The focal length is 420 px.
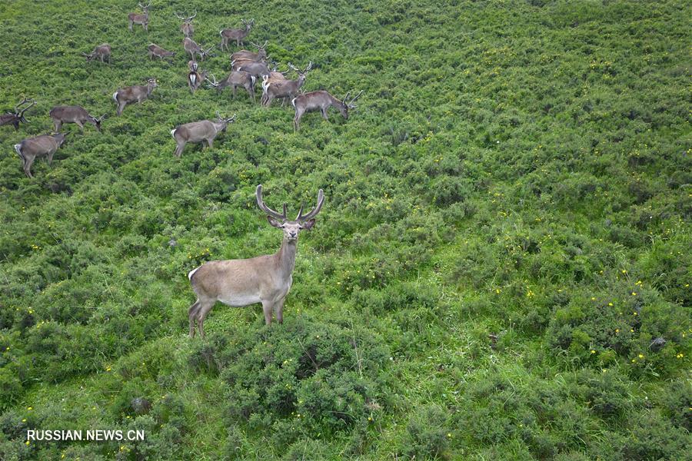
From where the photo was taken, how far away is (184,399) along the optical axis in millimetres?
7215

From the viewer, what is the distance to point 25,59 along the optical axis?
896 inches

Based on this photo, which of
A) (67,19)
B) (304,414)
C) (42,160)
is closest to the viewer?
(304,414)

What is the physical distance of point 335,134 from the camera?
17.2 m

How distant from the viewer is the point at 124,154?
16.0 meters

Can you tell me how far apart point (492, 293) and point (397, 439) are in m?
3.93

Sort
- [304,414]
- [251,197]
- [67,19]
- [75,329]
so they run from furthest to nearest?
1. [67,19]
2. [251,197]
3. [75,329]
4. [304,414]

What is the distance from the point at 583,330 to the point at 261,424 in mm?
5894

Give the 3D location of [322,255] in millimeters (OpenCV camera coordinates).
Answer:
(-623, 664, 11062)

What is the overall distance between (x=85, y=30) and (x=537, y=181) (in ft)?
94.1

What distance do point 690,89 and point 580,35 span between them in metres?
7.73

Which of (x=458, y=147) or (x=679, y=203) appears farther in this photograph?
(x=458, y=147)

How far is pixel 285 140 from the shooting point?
54.7ft

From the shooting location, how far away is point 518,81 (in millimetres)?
17781

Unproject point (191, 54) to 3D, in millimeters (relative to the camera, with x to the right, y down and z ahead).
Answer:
(-9305, -10551, 25016)

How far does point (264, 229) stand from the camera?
39.5 ft

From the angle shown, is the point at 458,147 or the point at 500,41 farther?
the point at 500,41

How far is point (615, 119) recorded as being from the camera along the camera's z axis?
13703 mm

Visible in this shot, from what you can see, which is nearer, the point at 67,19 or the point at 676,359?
the point at 676,359

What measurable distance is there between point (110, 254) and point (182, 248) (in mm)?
1906

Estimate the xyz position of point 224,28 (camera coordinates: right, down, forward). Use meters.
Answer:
(-8.17, -13.67, 28.11)

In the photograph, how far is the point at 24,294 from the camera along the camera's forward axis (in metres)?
9.45

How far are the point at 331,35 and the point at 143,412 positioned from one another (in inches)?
967
